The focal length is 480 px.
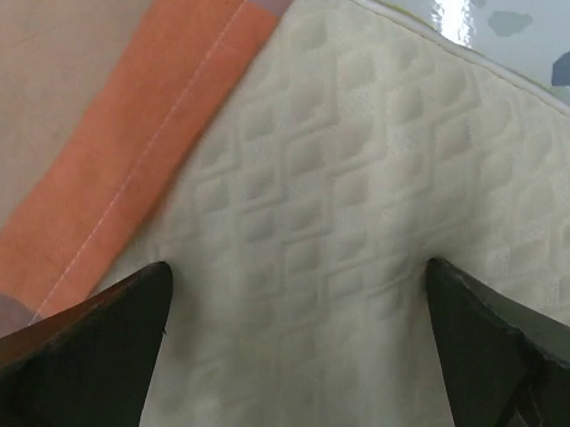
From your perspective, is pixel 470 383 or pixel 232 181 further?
pixel 232 181

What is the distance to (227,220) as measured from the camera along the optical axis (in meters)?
0.151

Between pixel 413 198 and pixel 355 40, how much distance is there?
5.2cm

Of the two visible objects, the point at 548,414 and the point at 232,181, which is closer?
the point at 548,414

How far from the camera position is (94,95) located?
15.6 cm

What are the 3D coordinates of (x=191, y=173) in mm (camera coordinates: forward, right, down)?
(153, -29, -13)

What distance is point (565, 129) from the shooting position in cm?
14.6

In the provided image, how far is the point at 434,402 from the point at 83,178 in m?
0.134

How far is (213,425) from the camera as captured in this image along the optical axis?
0.155 meters

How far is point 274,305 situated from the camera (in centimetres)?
15.2

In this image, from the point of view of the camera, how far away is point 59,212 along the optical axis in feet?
0.527

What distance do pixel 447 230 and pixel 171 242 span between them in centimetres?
8.8

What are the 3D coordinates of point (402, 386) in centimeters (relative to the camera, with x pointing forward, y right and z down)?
(15.1, 3.7, 5.5)

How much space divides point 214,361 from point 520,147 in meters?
0.119

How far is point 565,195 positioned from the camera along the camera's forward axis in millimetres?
144

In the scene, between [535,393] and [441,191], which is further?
[441,191]

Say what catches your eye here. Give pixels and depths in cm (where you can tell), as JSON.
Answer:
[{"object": "pillow", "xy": [415, 174], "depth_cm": 14.3}, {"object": "pillowcase", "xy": [74, 77]}]

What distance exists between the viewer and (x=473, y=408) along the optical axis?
0.351ft
